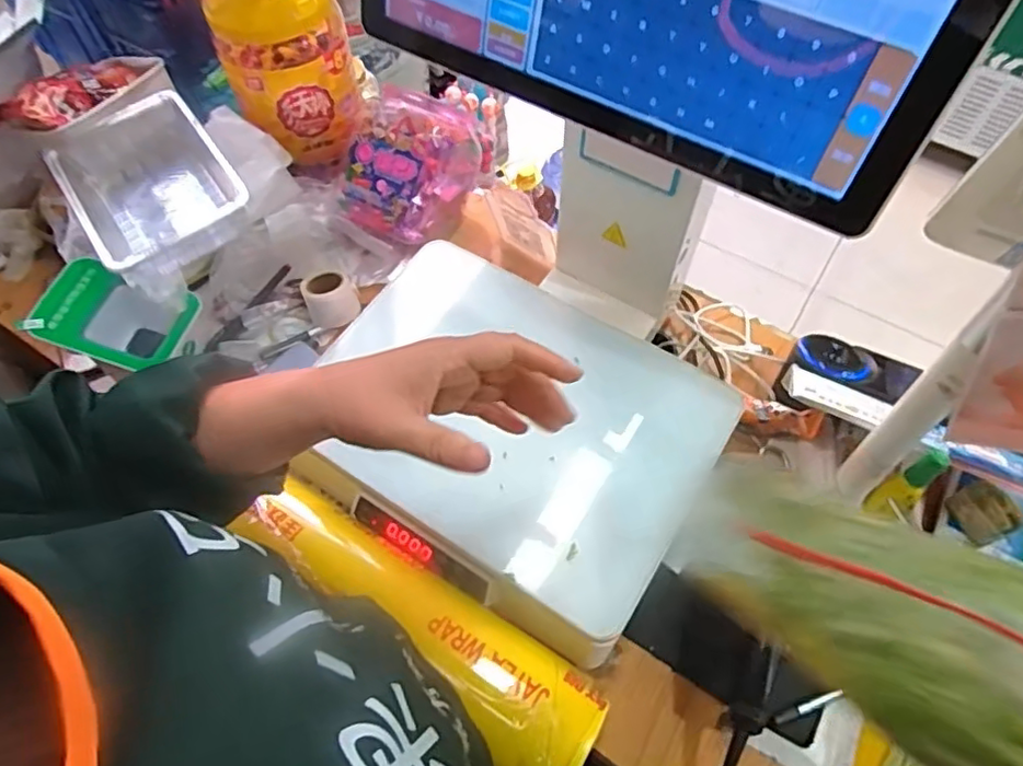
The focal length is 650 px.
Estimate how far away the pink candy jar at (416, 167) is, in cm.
78.4
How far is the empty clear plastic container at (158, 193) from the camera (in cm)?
72.1
